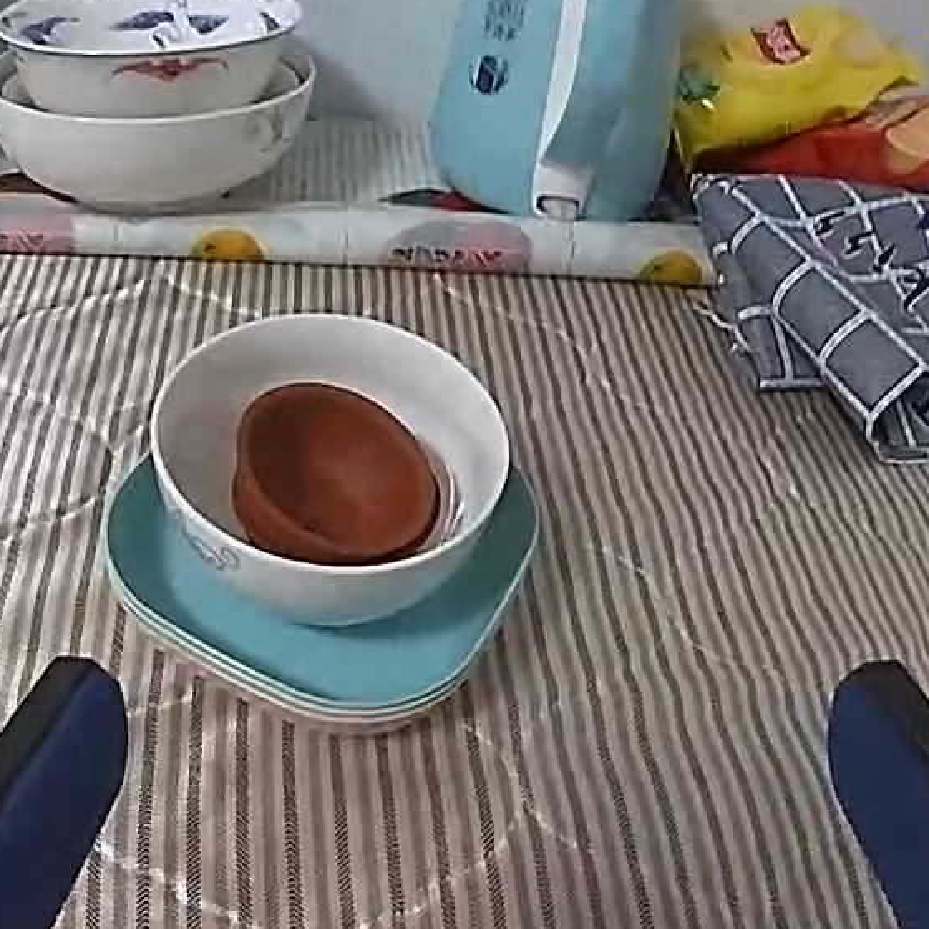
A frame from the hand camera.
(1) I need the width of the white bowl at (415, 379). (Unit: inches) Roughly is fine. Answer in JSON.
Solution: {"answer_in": 5}
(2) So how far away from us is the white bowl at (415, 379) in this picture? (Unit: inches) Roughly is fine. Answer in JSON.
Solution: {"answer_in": 15}
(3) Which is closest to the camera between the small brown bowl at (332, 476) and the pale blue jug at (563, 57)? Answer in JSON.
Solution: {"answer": "small brown bowl"}
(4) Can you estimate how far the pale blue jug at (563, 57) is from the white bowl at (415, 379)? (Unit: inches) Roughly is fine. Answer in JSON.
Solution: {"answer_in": 10}
